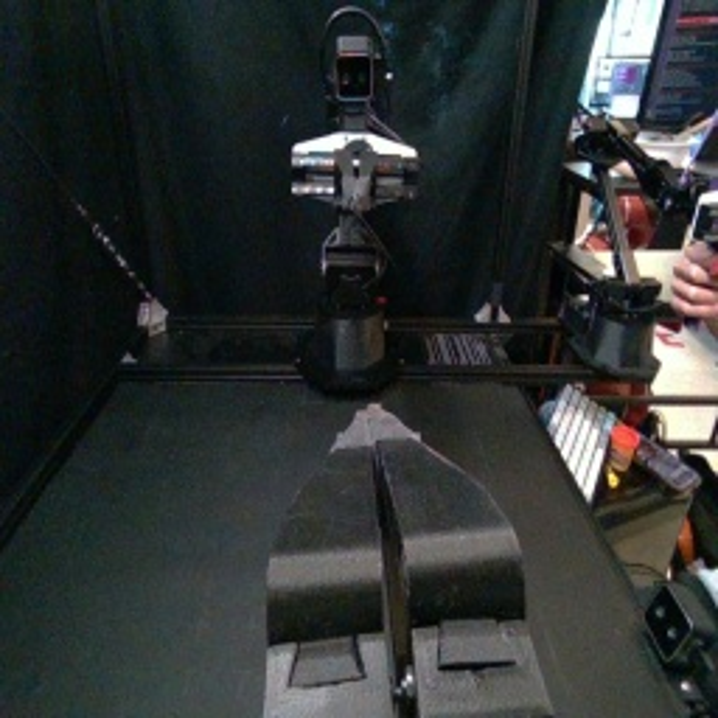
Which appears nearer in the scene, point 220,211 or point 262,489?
point 262,489

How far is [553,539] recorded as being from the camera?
0.53 meters

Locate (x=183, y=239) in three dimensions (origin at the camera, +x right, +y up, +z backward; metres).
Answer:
(-0.377, 0.201, -0.945)

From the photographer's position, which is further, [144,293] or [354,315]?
[144,293]

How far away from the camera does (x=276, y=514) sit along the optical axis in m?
0.55

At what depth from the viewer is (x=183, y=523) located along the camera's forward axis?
0.54 m

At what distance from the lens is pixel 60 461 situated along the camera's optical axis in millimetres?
615

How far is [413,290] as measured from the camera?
0.98 meters

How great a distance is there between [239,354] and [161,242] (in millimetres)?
274

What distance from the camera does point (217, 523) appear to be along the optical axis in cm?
54.1

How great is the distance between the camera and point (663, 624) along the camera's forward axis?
42.9 centimetres

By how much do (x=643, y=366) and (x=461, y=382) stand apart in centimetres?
34.6

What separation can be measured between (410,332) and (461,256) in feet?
0.56

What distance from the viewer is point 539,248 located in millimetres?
963

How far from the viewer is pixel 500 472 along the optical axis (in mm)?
621

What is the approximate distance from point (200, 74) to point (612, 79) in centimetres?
206.3

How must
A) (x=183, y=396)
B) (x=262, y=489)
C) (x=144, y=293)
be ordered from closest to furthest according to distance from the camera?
(x=262, y=489) → (x=183, y=396) → (x=144, y=293)

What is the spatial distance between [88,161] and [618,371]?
3.239ft

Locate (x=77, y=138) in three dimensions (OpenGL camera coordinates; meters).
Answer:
(-0.465, 0.280, -0.719)

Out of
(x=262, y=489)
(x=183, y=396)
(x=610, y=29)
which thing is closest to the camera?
(x=262, y=489)

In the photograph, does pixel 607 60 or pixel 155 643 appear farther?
pixel 607 60

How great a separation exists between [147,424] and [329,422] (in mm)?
283

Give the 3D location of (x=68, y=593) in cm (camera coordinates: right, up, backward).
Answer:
(-31.1, -18.5, -46.7)
